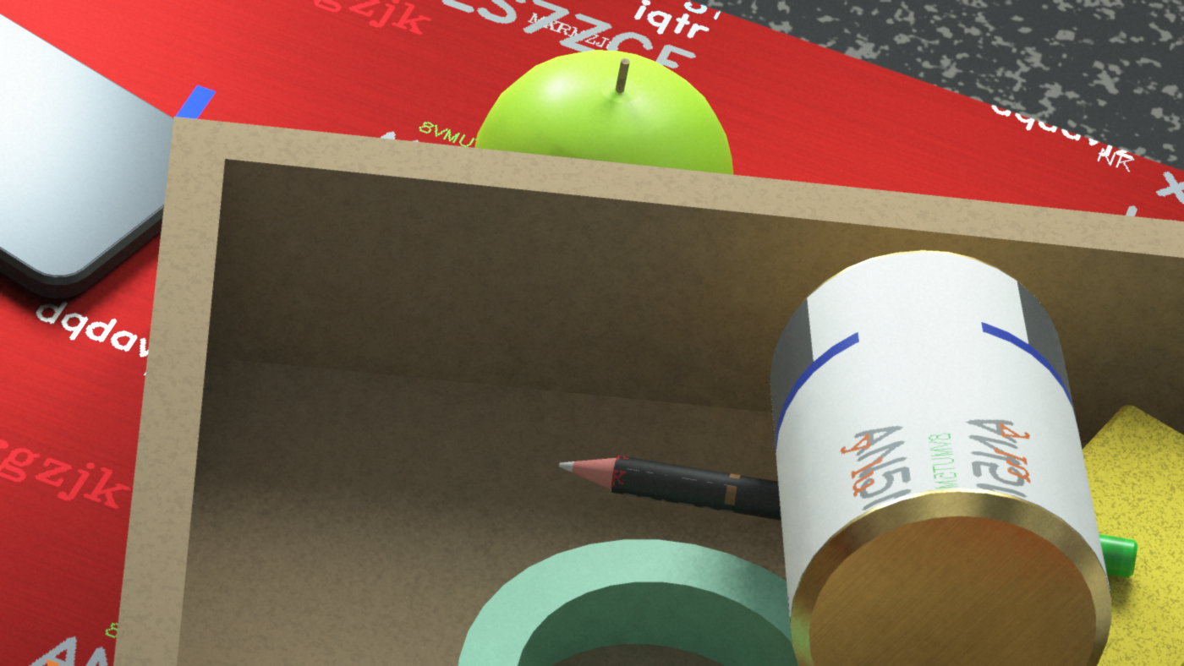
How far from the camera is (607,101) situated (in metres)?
1.022

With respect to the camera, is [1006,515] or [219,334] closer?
[1006,515]

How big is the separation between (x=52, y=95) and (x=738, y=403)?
0.702 feet

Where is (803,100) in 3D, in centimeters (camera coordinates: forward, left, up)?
(113.6, -6.3, 6.9)

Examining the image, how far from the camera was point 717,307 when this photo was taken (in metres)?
1.009

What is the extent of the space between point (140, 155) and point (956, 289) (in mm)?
254

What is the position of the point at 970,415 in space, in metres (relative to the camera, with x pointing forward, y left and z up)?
(0.889, -0.088, -0.019)

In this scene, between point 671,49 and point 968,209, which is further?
point 671,49

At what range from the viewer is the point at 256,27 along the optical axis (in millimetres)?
1124

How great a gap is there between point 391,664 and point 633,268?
12.5cm

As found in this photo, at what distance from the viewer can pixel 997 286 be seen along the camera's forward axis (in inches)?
37.15

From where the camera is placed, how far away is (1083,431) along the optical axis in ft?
3.423

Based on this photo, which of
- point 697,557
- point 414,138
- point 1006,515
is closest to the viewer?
point 1006,515

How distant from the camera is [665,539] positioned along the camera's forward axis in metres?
0.999

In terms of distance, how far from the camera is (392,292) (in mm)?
1005

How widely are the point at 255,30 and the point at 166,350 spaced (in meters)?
0.222

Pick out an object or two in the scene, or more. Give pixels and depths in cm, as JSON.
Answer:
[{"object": "can", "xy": [933, 473], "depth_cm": 87.0}]

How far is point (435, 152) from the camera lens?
0.985 m
